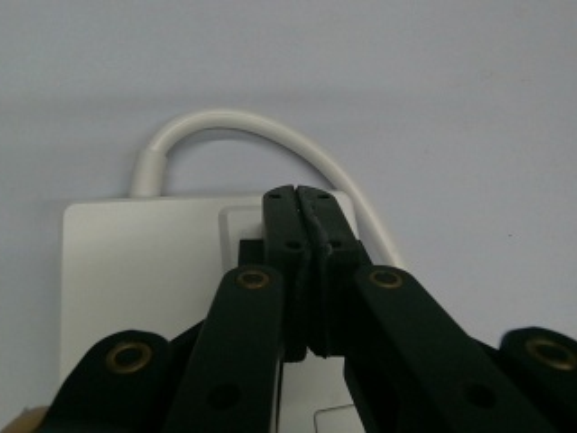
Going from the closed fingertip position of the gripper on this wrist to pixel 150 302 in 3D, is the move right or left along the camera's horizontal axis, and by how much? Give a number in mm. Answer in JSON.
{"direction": "left", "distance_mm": 40}

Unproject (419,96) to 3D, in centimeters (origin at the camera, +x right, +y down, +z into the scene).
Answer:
(5.8, -5.3, 17.6)

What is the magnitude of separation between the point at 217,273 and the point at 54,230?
0.192 feet

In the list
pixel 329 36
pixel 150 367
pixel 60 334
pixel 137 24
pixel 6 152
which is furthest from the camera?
pixel 329 36

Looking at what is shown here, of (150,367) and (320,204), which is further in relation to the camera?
(320,204)

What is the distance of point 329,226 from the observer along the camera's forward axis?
0.291 ft

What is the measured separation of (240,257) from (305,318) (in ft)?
0.063

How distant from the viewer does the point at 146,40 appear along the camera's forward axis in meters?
0.148

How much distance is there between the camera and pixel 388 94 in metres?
0.172

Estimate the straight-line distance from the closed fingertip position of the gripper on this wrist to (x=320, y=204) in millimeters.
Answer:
19

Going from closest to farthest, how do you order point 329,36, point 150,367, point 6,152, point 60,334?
point 150,367, point 60,334, point 6,152, point 329,36

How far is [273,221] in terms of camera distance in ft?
0.295

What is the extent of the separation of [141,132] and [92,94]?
23mm

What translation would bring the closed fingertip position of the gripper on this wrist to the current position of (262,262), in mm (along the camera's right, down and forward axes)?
(-10, 4, -28)

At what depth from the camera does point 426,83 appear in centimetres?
17.9

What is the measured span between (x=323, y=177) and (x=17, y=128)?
0.109 m

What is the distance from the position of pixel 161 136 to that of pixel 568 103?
0.646 feet

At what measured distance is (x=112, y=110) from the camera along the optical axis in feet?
0.449

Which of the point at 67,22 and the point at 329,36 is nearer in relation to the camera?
the point at 67,22

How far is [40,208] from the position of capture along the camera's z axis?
122mm

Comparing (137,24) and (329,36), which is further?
(329,36)

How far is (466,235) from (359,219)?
51mm

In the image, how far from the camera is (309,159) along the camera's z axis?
0.147m

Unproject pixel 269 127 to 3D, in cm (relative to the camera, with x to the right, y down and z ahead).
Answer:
(-0.7, -3.3, 14.4)

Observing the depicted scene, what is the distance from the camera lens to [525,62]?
0.657ft

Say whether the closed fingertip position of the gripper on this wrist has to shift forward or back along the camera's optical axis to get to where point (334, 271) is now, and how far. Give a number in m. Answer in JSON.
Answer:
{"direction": "back", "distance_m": 0.033}

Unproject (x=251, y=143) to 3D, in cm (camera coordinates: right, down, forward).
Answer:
(-1.4, -2.8, 14.7)
